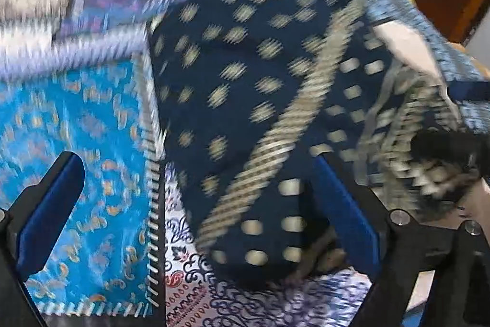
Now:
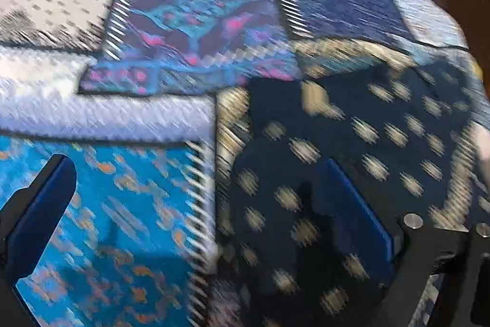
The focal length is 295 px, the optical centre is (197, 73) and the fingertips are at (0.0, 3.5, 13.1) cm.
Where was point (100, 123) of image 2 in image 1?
[69, 57]
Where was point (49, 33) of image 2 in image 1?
[28, 10]
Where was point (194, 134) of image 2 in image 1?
[136, 48]
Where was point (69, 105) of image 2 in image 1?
[47, 51]
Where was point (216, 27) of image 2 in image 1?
out of view
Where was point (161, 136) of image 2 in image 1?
[113, 55]
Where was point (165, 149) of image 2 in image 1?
[117, 63]
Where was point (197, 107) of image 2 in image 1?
[138, 30]
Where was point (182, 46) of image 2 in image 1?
[128, 0]
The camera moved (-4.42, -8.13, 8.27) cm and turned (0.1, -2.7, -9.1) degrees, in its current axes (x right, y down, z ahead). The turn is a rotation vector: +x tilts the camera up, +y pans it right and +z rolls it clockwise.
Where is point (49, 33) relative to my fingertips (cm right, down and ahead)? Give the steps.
In image 1: (28, 10)
Lens distortion: too large to triangulate
Depth by eye ≈ 29.9 cm
Right of the camera ≈ -16.7 cm
Down from the camera ≈ -4.5 cm
Offset = (right, down, depth) − fingertips = (-16.7, -4.5, 29.9) − (0.0, 3.5, 13.1) = (-16.7, -8.0, 16.8) cm
Between the fingers? no
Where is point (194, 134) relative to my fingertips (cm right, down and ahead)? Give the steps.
In image 1: (136, 48)
Lens distortion: small
Without the rotation = (136, 48) rotated by (-0.1, 2.7, 9.1) degrees = (155, 41)
Parallax in y = 41 − 134 = -93 px
Pixels from centre = 41 − 73 = -32 px
Depth = (focal length × move down − pixels from centre × move ahead) / parallax = (295 × (-8.13) − (-32) × 8.27) / (-93) = (-2398.35 − (-264.64)) / (-93) = -2133.71 / (-93) = 22.9 cm
Right of the camera = (x − centre x) × depth / focal length = (194 − 197) × 22.9 / 295 = -0.2 cm
Down from the camera = (y − centre y) × depth / focal length = (134 − 73) × 22.9 / 295 = 4.7 cm
Offset = (right, down, depth) − fingertips = (-0.2, 4.7, 22.9) − (0.0, 3.5, 13.1) = (-0.2, 1.2, 9.8) cm
Between the fingers? no
